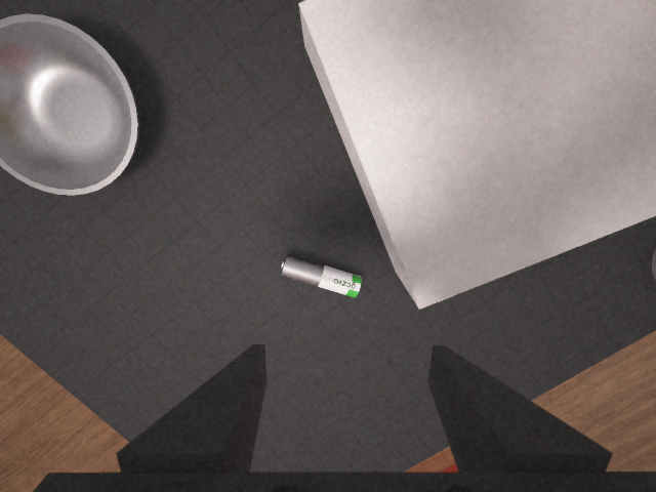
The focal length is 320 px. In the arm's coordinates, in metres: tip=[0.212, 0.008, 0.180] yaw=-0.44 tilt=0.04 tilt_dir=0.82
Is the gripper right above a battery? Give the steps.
Battery: at (321, 276)
Spot straight below the gripper: (336, 277)
Gap right in the image ~ -0.010 m
Gap up in the image ~ 0.001 m
Image right, in the arm's axes = (cos(yaw), sin(yaw)) = (cos(-0.44), sin(-0.44)) = (0.905, -0.426)
Image up, in the arm's axes = (-sin(yaw), cos(yaw)) = (0.426, 0.905)
Move = gap right * image right + gap up * image up = -0.010 * (0.905, -0.426) + 0.001 * (0.426, 0.905) = (-0.009, 0.005) m
Goal = tip + move = (0.212, 0.008) + (-0.009, 0.005) = (0.203, 0.013) m
Distance to move = sqrt((-0.009)**2 + 0.005**2) = 0.010 m
Lined up (within 0.02 m)? 0.010 < 0.02, so yes
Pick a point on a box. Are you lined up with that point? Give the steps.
Box: at (490, 126)
Spot straight below the gripper: (336, 277)
Gap right in the image ~ 0.061 m
Gap up in the image ~ 0.086 m
Image right, in the arm's axes = (cos(yaw), sin(yaw)) = (cos(-0.44), sin(-0.44)) = (0.905, -0.426)
Image up, in the arm's axes = (-sin(yaw), cos(yaw)) = (0.426, 0.905)
Move = gap right * image right + gap up * image up = 0.061 * (0.905, -0.426) + 0.086 * (0.426, 0.905) = (0.092, 0.052) m
Goal = tip + move = (0.212, 0.008) + (0.092, 0.052) = (0.304, 0.060) m
Distance to move = sqrt(0.092**2 + 0.052**2) = 0.106 m
Lined up (within 0.02 m)? 0.106 >= 0.02, so no
